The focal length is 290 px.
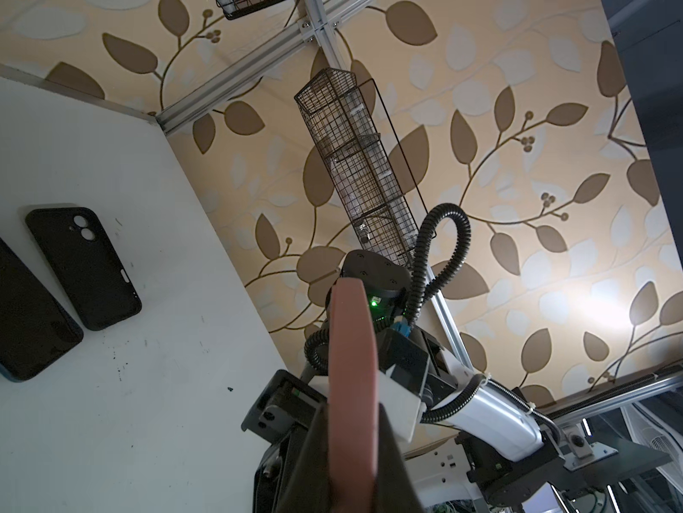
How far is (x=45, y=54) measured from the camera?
42.5cm

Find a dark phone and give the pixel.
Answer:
(5,302)

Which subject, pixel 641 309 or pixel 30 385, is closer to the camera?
pixel 30 385

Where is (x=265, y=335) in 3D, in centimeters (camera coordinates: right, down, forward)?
(-18.0, 17.5, 68.6)

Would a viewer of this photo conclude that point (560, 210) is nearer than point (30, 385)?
No

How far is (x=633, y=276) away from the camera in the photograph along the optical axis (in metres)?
0.634

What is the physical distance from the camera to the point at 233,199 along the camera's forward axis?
73.1 centimetres

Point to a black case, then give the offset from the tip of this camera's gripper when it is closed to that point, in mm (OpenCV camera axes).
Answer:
[85, 266], offset (-327, -39, 280)

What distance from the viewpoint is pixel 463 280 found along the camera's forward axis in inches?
26.93

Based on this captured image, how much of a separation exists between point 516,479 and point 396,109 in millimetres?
651

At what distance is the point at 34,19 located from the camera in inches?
14.91

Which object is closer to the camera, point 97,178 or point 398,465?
point 398,465

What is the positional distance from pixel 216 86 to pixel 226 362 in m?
0.559

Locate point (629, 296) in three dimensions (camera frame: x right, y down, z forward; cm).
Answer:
(67.5, 8.6, 64.3)

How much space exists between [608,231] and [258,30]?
85.6cm

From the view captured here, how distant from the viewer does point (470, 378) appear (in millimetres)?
337

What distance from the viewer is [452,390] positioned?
0.308 metres

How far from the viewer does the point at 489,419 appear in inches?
13.25

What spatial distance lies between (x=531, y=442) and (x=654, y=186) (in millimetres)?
615
